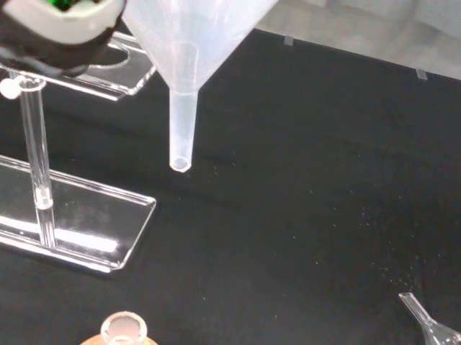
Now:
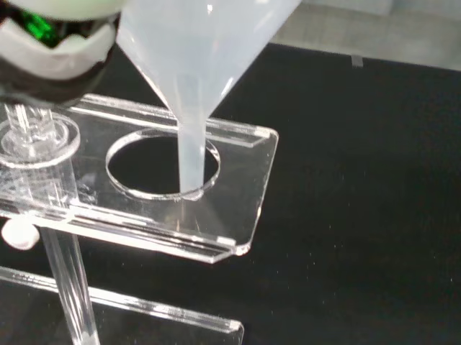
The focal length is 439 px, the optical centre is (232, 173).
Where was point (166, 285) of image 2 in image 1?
[105, 174]
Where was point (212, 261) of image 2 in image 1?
[116, 99]
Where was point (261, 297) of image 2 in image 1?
[172, 188]
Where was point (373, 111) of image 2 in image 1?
[290, 80]
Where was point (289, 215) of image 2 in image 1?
[205, 142]
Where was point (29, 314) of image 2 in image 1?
[2, 179]
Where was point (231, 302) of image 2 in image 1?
[151, 188]
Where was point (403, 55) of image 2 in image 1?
[332, 43]
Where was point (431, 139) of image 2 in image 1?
[328, 105]
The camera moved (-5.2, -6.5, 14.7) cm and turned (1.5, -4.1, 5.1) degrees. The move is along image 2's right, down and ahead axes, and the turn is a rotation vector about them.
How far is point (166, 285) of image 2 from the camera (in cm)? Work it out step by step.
In image 1: (105, 174)
Lens distortion: small
Corrected for the turn = (105, 174) rotated by (-1.5, 4.1, -5.1) degrees = (139, 195)
Shift in y = 195 - 285 = -90 px
Pixels from centre = 195 - 173 = 22 px
Depth = (focal length * move down - pixels from centre * move ahead) / shift = (439 * (-6.5) - 22 * 14.7) / (-90) = (-2853.5 - 323.4) / (-90) = -3176.9 / (-90) = 35.3 cm
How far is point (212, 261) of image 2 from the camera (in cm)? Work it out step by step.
In image 1: (116, 99)
Lens distortion: small
Corrected for the turn = (116, 99) rotated by (-1.5, 4.1, -5.1) degrees = (144, 121)
Shift in y = 121 - 261 = -140 px
Pixels from centre = 121 - 173 = -52 px
Depth = (focal length * move down - pixels from centre * move ahead) / shift = (439 * (-6.5) - (-52) * 14.7) / (-140) = (-2853.5 - (-764.4)) / (-140) = -2089.1 / (-140) = 14.9 cm
